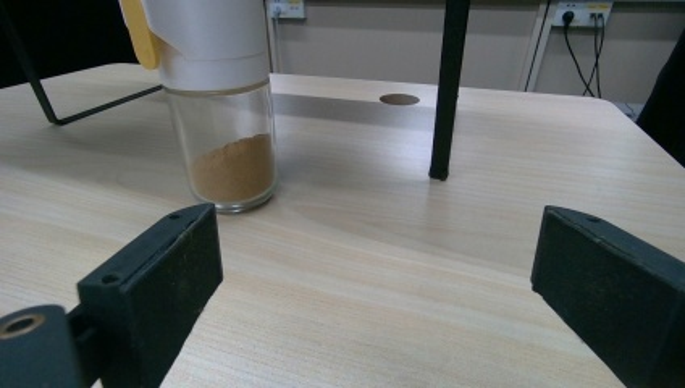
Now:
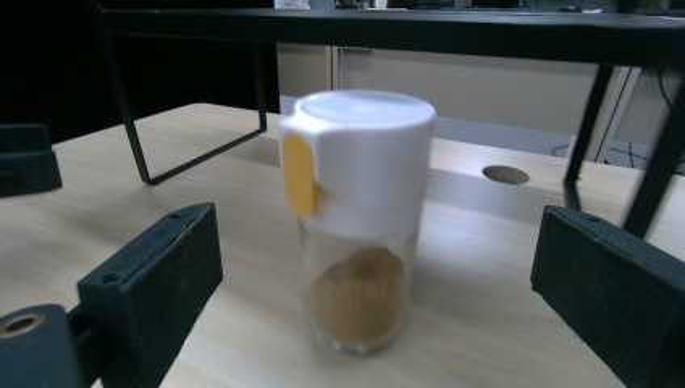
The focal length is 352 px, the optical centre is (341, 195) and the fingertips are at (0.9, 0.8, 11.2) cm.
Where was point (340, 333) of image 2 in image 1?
[218, 196]
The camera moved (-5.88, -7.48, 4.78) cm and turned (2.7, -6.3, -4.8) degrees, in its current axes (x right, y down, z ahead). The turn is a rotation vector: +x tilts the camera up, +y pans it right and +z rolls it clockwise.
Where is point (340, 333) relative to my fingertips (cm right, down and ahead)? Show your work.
Match in image 1: (218, 196)
Lens distortion: small
With the camera's turn undone = (218, 196) rotated by (-2.7, 6.3, 4.8) degrees = (260, 204)
Disparity in y = 204 - 333 = -129 px
Pixels from centre = 204 - 195 = 9 px
Depth = (focal length × move down - pixels from centre × move ahead) / disparity = (352 × (-7.48) - 9 × 4.78) / (-129) = (-2632.96 - 43.02) / (-129) = -2675.98 / (-129) = 20.7 cm
Right of the camera = (x - centre x) × depth / focal length = (340 - 341) × 20.7 / 352 = -0.1 cm
Down from the camera = (y - centre y) × depth / focal length = (333 - 195) × 20.7 / 352 = 8.1 cm
Offset = (right, down, depth) - fingertips = (-0.1, 8.1, 20.7) - (0.9, 0.8, 11.2) = (-1.0, 7.3, 9.5) cm
If I closed now, would that point be between the fingertips? no
